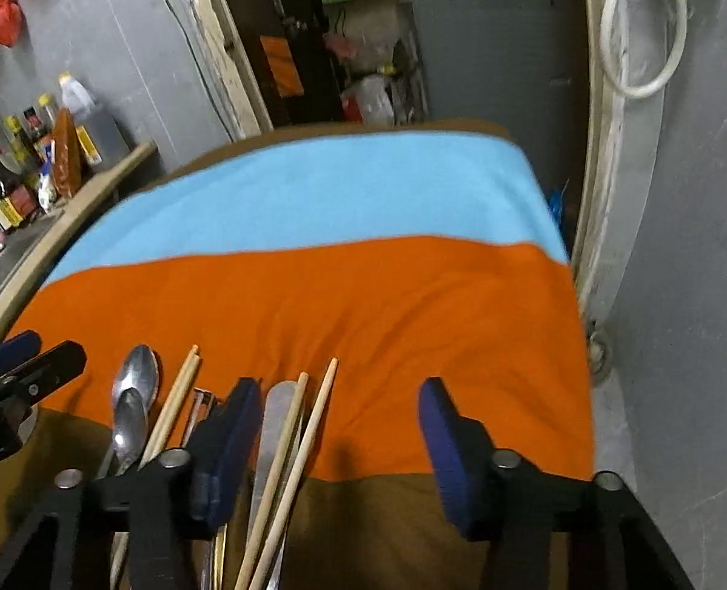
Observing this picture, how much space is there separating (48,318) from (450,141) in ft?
1.41

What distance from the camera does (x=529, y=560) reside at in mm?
49

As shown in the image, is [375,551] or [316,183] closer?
[375,551]

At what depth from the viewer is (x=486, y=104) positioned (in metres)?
0.90

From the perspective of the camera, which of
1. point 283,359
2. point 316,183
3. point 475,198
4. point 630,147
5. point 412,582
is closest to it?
point 412,582

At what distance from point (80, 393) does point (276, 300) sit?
168 mm

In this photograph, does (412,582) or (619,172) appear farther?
(619,172)

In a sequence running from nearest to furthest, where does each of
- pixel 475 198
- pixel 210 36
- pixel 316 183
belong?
pixel 475 198 < pixel 316 183 < pixel 210 36

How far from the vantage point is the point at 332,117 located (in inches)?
55.26

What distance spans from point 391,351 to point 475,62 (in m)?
0.93

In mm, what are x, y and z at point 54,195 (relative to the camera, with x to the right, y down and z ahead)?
(-699, -228, 612)

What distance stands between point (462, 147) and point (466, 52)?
2.341ft

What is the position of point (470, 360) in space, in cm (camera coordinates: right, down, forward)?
(5.4, 3.3, 18.1)

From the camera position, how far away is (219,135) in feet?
2.20

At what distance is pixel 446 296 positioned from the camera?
0.21 meters

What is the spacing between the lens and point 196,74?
570 mm

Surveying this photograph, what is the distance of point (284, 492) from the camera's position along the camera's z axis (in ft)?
0.47

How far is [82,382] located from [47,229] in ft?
1.68

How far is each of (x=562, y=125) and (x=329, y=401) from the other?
111.7 cm

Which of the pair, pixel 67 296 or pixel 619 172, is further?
pixel 619 172

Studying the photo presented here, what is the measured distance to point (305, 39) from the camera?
3.758 ft

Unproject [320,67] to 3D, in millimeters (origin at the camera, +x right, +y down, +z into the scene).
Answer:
(-153, -883, 1248)

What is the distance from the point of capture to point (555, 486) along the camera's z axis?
70 mm
